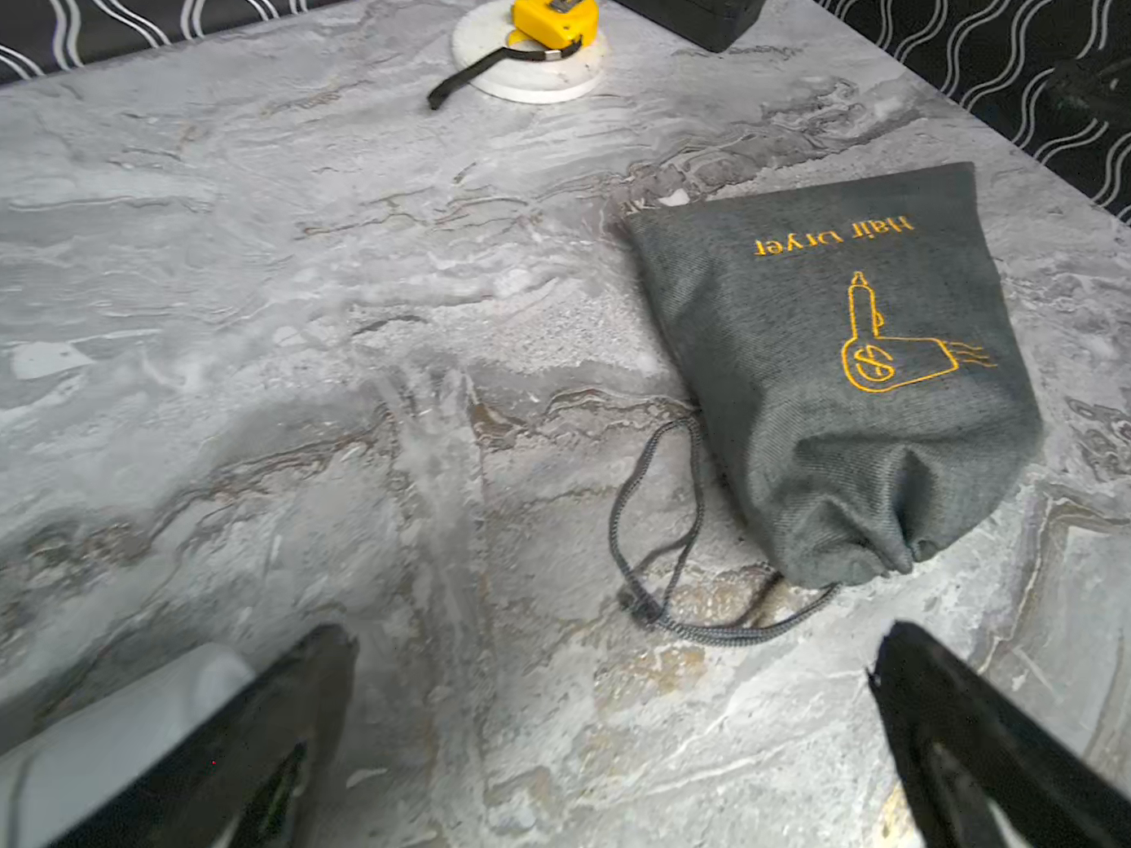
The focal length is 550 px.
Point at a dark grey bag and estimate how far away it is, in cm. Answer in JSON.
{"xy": [825, 298], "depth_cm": 27.6}
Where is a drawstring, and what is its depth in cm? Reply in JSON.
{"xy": [652, 613], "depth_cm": 24.4}
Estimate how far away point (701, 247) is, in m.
0.310
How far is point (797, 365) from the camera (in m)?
0.250
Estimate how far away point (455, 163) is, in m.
0.373
